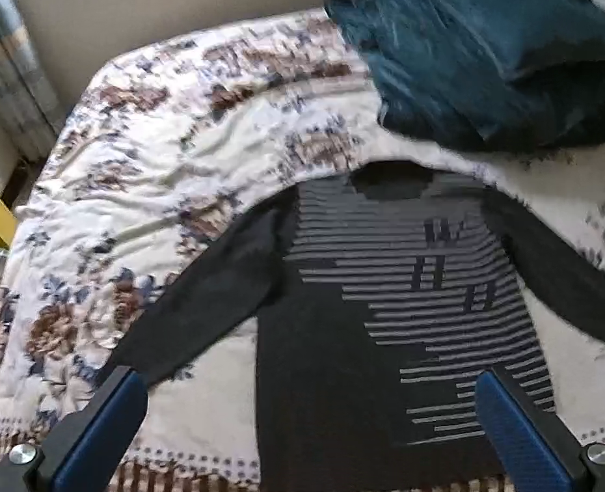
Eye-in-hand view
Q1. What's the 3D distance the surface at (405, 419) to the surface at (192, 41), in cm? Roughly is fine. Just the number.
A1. 138

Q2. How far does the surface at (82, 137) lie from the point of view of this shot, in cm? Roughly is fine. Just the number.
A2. 106

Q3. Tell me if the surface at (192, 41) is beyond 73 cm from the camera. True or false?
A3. True.

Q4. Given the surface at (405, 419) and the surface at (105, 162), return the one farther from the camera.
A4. surface at (105, 162)

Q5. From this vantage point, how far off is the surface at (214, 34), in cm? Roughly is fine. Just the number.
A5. 131

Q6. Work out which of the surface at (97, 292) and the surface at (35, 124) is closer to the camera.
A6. surface at (97, 292)

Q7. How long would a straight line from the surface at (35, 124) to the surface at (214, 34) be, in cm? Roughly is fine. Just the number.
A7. 107

